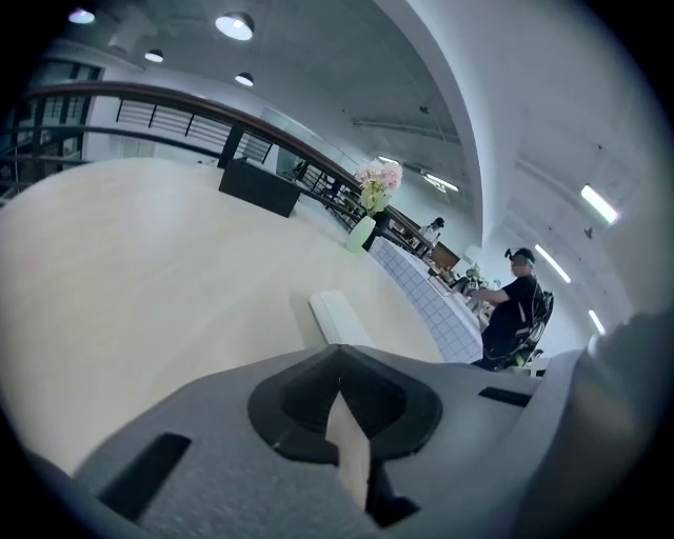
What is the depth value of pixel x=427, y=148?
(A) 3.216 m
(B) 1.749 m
(A) 3.216 m
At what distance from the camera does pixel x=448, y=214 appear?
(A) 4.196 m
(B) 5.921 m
(A) 4.196 m
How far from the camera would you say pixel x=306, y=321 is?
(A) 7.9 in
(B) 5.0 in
(A) 7.9 in
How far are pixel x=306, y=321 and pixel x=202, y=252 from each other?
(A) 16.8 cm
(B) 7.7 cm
(A) 16.8 cm
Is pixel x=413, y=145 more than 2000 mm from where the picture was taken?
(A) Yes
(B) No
(A) Yes
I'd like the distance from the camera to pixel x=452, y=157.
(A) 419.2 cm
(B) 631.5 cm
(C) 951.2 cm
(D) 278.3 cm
(D) 278.3 cm
